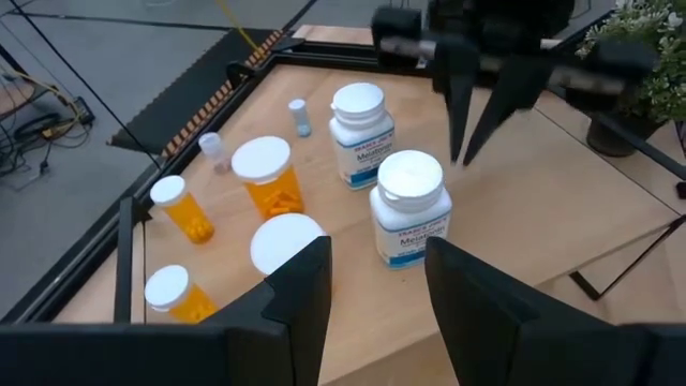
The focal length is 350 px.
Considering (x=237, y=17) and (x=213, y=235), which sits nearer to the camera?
(x=213, y=235)

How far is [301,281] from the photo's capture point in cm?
7.6

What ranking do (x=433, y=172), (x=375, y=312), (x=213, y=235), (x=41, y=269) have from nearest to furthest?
(x=433, y=172) → (x=375, y=312) → (x=213, y=235) → (x=41, y=269)

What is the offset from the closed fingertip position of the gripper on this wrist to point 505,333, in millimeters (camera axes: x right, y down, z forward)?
(19, 6, -48)

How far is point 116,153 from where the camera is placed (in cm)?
209.6

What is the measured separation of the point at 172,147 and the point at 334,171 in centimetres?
195.0

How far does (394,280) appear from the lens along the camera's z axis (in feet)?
0.835

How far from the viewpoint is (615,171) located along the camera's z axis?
11.62 inches

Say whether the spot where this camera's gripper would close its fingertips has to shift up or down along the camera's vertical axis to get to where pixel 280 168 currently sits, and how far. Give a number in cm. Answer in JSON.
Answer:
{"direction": "up", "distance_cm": 3.9}

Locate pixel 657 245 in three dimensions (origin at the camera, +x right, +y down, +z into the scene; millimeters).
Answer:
(345, 54, 379)

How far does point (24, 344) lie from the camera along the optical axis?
0.115 ft

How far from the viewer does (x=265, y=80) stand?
73.6 centimetres

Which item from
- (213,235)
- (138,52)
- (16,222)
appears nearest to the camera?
(213,235)

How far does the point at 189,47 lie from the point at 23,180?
156.2cm

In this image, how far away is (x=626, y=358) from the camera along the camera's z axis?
38 millimetres

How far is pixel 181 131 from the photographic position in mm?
2101

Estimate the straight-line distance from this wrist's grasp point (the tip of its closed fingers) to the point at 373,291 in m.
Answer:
0.150

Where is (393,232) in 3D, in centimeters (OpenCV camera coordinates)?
(3.1, 2.3, 22.2)

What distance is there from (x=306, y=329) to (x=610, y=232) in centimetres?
27.7

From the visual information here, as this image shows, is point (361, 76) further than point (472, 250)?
Yes

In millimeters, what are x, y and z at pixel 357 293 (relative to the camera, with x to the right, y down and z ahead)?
(9, 70, 251)

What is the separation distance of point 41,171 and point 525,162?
8.661ft

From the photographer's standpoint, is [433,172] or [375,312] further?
[375,312]

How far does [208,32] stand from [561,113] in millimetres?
3202

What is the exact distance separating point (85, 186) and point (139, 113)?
0.627 metres

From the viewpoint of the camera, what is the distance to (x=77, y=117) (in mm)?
2330

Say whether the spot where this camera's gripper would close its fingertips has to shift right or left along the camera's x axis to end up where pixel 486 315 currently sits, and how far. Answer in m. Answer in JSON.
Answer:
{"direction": "right", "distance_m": 0.018}
